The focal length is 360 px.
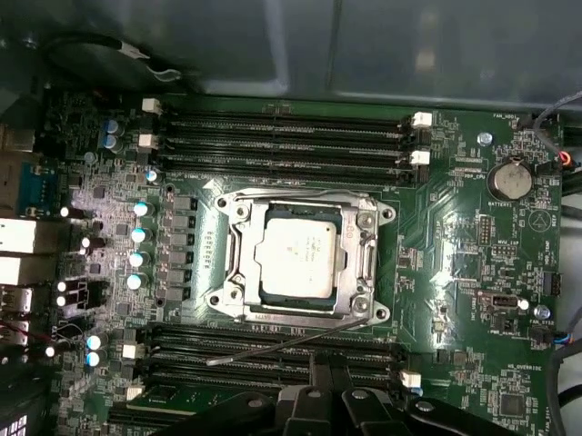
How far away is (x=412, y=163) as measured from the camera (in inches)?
7.42

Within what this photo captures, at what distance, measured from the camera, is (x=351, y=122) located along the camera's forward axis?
8.08 inches

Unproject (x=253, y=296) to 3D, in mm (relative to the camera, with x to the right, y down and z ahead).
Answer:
(-20, 39, 198)

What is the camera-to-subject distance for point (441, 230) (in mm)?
201

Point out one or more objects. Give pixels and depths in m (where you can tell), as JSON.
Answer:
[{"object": "thin wire locking lever", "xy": [281, 346]}, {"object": "cpu cover", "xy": [238, 259], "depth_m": 0.201}]

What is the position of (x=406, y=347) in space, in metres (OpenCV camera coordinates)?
(0.065, 0.068, 0.199)

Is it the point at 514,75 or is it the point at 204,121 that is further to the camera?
the point at 204,121

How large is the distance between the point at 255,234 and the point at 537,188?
0.525 feet

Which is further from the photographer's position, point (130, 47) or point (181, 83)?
point (181, 83)

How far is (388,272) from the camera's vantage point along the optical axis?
0.202m

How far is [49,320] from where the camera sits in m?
0.211

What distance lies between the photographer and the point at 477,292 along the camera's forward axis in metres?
0.199

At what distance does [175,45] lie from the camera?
16.9 cm

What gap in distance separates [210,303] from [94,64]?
5.51 inches

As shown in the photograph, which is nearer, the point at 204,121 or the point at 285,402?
the point at 285,402

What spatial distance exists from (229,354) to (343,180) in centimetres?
11.6

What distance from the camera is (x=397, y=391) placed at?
0.608 ft

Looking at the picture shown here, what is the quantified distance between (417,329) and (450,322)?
1.8 cm
